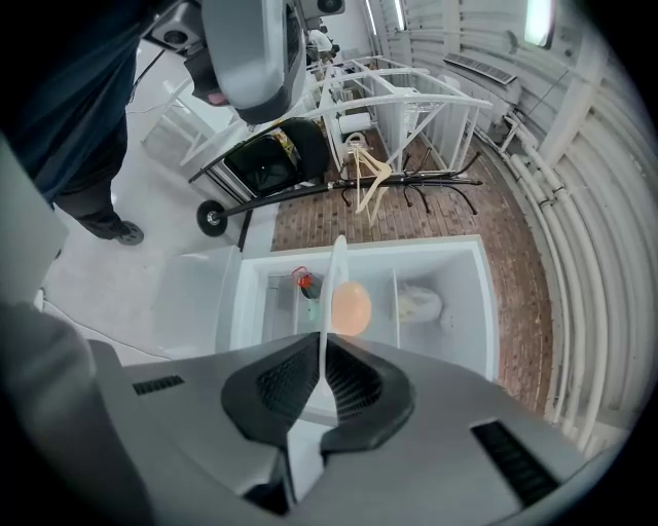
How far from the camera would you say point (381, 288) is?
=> 80.3 cm
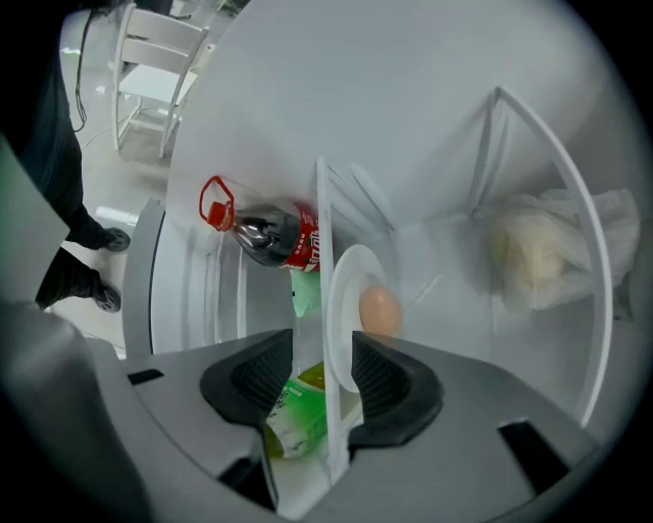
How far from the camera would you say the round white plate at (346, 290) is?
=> 13.5 cm
